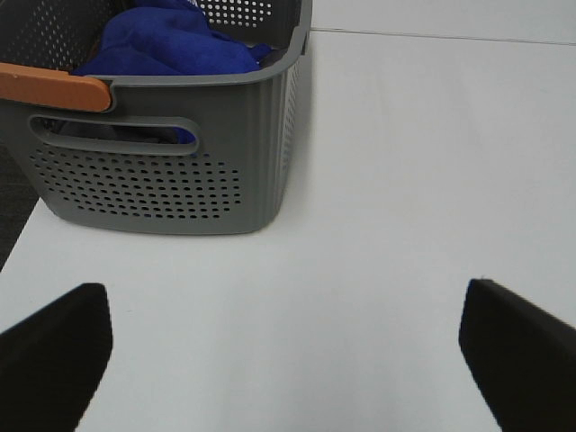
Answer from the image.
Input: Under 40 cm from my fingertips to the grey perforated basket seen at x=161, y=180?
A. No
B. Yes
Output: B
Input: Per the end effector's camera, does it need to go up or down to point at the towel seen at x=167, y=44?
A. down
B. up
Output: B
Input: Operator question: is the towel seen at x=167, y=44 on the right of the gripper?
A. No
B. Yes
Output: A
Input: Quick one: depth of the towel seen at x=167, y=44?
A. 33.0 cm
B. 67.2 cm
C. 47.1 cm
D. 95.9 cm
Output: C
